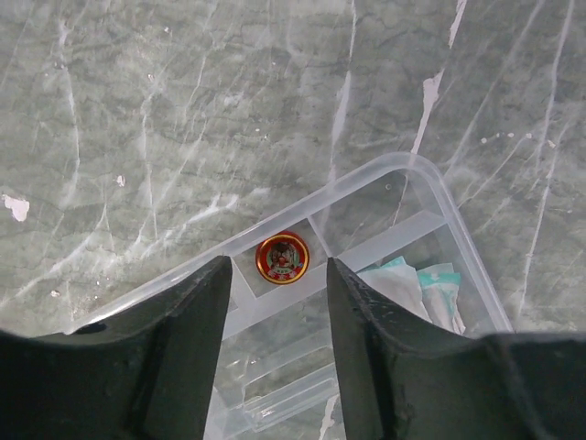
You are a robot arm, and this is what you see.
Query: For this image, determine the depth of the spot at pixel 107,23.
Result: 0.159 metres
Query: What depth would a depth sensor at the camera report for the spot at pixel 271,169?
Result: 0.172 metres
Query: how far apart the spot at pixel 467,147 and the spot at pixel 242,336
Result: 0.147 metres
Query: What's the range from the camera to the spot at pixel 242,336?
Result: 0.187 metres
